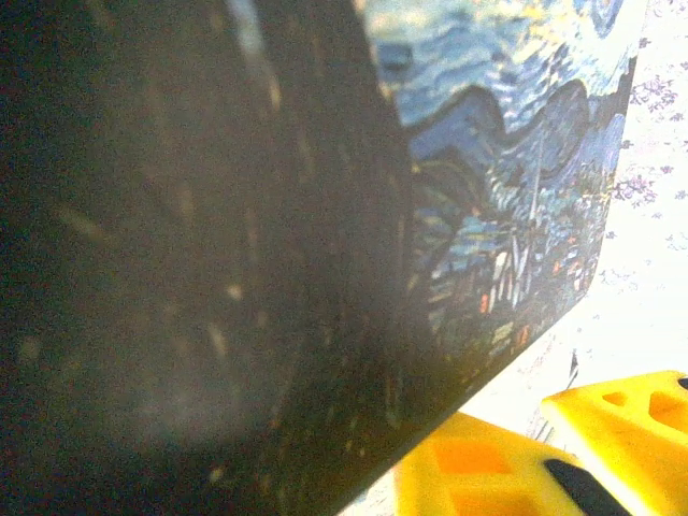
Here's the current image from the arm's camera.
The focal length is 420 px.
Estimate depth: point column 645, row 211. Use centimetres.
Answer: ~51.0 centimetres
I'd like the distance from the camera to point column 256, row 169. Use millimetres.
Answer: ~30 millimetres
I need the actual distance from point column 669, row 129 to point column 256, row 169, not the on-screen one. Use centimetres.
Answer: ~61.2 centimetres
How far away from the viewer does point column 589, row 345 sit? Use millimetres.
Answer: ~572 millimetres
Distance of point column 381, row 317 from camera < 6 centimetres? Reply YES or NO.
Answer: YES
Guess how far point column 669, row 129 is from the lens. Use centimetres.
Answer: ~48.3 centimetres
